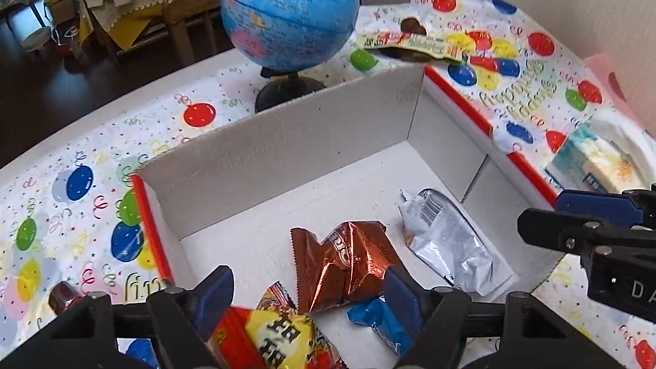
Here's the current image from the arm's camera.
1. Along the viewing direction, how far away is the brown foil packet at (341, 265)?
around 25.7 cm
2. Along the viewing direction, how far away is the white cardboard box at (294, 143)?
around 31.1 cm
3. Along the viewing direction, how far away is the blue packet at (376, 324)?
around 25.9 cm
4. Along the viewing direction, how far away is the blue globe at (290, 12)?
around 26.9 cm
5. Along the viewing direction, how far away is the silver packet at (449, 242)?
around 29.9 cm
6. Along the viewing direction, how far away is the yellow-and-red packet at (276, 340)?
around 20.7 cm
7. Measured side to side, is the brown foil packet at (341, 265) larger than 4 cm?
yes
